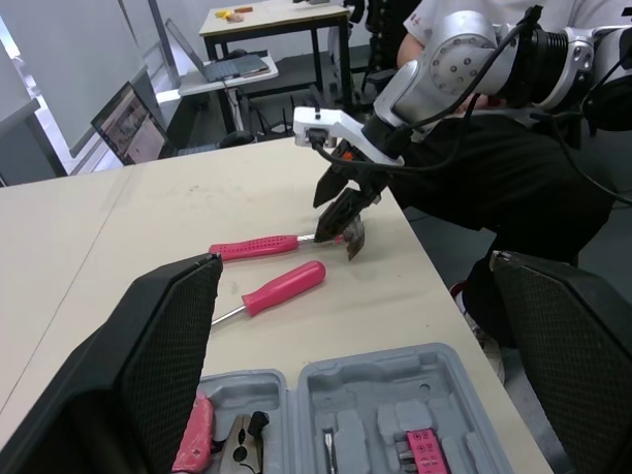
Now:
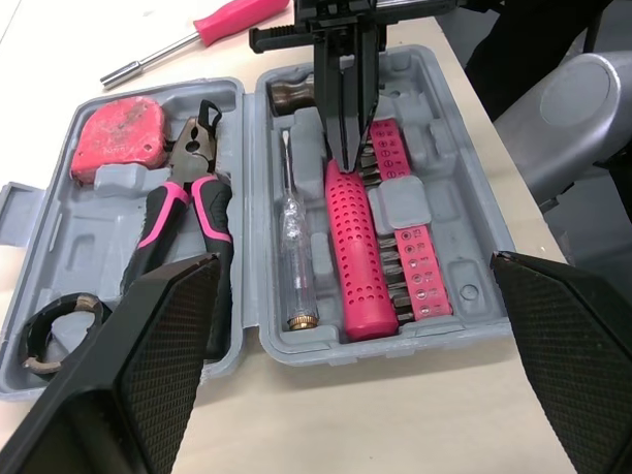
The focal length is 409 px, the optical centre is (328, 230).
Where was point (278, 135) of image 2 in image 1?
[321, 440]
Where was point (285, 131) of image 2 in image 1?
[328, 434]
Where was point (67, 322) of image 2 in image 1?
out of view
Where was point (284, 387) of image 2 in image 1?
out of view
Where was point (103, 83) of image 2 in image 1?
hidden
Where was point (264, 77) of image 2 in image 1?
[306, 372]
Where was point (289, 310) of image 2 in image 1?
out of view
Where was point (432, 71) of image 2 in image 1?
[459, 374]
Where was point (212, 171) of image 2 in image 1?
out of view
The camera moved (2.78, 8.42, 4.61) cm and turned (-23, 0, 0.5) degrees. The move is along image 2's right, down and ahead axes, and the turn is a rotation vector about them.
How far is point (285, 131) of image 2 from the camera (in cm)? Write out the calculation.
Match in image 1: (328, 434)
Lens distortion: small
With the camera's turn undone = (328, 434) rotated by (23, 0, -0.5) degrees = (329, 255)
Parallax in y = 255 - 131 = 124 px
Pixels from centre = 255 - 230 = 25 px
Depth = (focal length · move down - pixels from centre · move ahead) / parallax = (409 · 8.42 - 25 · 4.61) / 124 = (3443.78 - 115.25) / 124 = 3328.53 / 124 = 26.8 cm
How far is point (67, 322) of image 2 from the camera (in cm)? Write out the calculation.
Match in image 1: out of view, so can't triangulate
Depth by eye ≈ 21.1 cm
